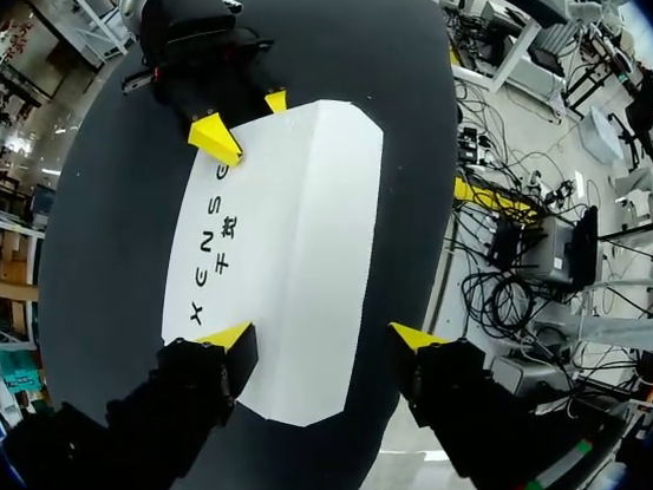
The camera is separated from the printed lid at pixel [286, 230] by 4.9 in.
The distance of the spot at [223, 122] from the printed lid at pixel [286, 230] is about 3.4 in.
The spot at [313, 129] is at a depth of 5.0 in.
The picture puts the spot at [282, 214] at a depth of 5.1 in.
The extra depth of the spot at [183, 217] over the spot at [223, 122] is 2.1 in.
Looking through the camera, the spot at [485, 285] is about 32.2 in away.
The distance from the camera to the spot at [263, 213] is 5.3 in.
